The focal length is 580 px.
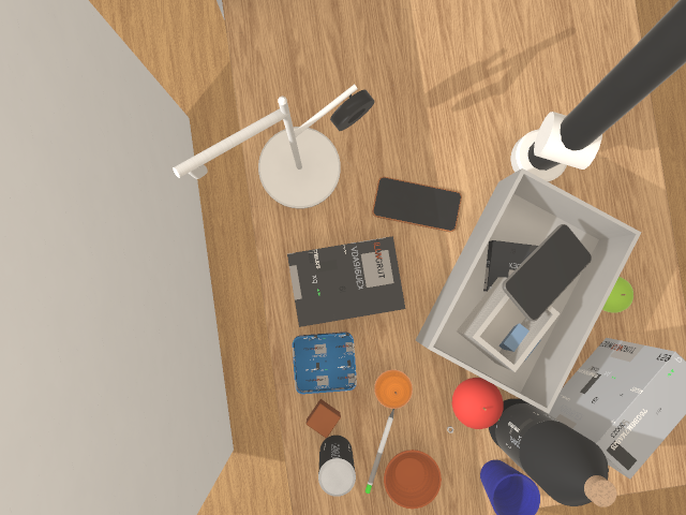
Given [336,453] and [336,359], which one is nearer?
[336,453]

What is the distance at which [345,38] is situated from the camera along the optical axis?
0.982 metres

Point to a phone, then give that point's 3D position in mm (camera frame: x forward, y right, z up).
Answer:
[547, 273], at (869, 305, -23)

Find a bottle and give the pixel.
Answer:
(553, 455)

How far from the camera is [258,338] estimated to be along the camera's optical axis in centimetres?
164.7

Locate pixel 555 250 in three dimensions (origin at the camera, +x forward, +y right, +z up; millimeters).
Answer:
(880, 322, 11)

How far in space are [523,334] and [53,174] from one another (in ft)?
2.311

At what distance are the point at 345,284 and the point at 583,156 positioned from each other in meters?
0.402

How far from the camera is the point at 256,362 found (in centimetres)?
164.4

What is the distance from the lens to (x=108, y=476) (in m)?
0.784

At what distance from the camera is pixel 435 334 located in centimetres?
84.6

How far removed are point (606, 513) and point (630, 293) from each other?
1028 millimetres

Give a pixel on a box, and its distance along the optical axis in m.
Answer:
(625, 400), 0.788 m

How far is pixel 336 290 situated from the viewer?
0.936 meters

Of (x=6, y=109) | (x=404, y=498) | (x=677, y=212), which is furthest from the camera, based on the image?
(x=677, y=212)

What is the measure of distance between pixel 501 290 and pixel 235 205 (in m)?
0.967

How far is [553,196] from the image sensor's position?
88.9cm

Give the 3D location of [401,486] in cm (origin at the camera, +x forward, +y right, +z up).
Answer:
(94.8, 9.5, -37.3)

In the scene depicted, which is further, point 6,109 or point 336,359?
point 336,359

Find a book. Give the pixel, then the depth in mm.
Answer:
(345, 281), 937 mm

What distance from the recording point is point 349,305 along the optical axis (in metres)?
0.936
